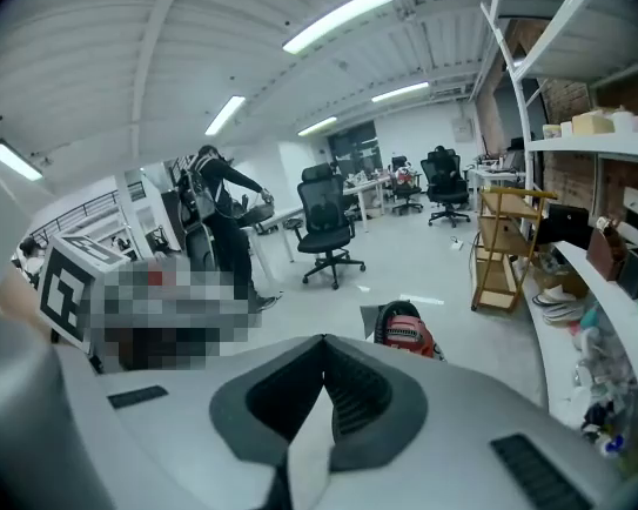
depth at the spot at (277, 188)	4.5 metres
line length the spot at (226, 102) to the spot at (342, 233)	2.4 metres
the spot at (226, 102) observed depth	1.9 metres
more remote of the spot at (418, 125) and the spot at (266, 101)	the spot at (418, 125)
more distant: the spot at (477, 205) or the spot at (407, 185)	the spot at (407, 185)
